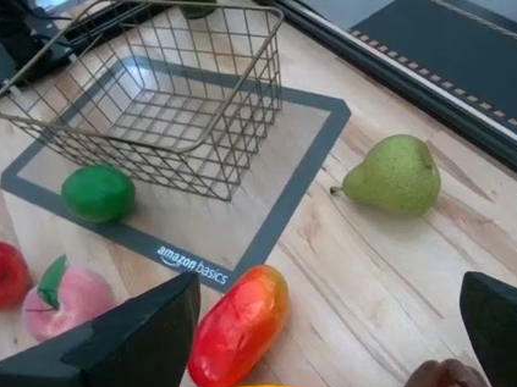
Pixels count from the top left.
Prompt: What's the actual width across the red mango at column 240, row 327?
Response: about 56 mm

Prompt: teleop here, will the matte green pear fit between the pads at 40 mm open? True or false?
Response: false

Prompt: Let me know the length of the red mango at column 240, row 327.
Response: about 111 mm

